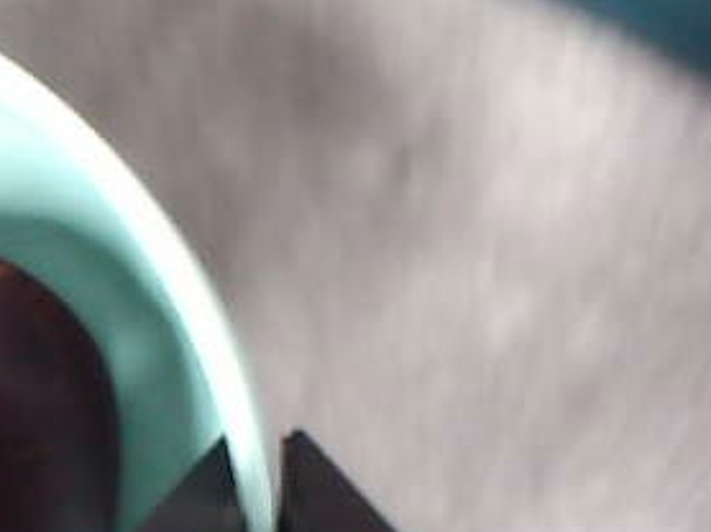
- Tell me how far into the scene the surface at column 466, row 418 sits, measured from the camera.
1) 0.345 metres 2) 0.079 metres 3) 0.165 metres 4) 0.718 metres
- 3
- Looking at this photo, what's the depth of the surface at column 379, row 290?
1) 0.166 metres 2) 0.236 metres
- 1
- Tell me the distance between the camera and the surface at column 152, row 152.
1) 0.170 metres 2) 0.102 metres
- 1
